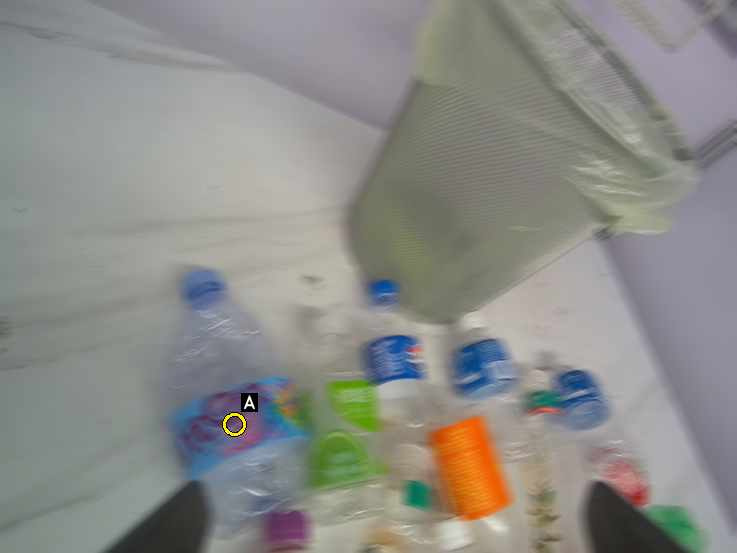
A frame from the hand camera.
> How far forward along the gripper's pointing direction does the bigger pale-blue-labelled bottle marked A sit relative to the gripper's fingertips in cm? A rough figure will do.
13 cm
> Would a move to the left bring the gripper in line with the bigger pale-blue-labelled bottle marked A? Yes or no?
Yes
